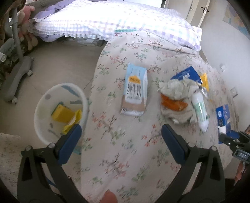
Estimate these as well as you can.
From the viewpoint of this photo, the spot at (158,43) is 322 millimeters away.
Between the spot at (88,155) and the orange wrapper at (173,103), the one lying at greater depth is the orange wrapper at (173,103).
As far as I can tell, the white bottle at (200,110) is 186 millimeters from the camera.
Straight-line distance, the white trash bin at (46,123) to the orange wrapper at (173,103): 382 millimeters.
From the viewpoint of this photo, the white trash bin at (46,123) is 241 millimeters away.
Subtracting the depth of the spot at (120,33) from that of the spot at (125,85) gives -200 millimeters.
